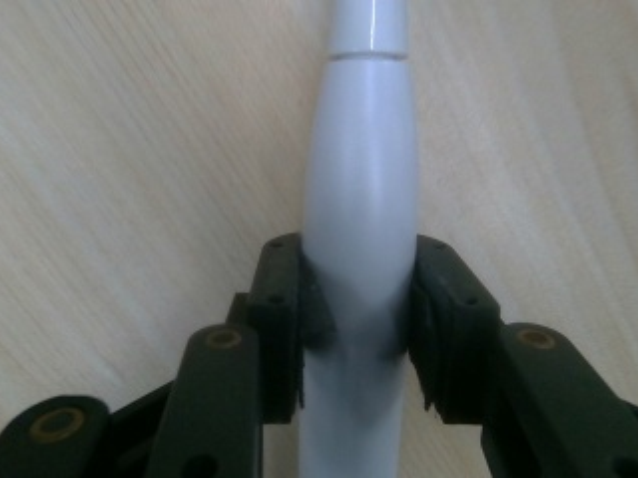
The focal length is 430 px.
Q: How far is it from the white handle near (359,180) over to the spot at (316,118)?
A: 16 mm
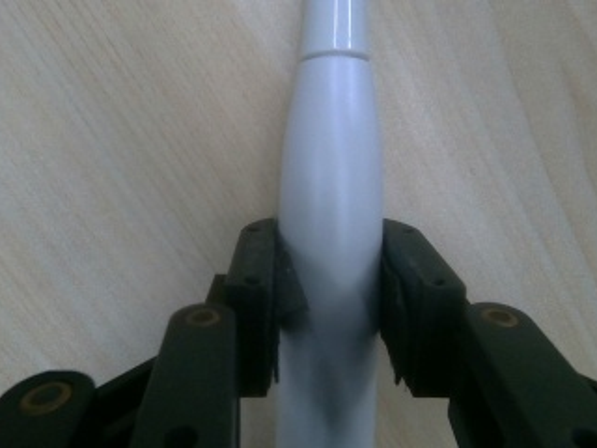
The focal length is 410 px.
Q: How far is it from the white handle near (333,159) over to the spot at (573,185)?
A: 83 mm
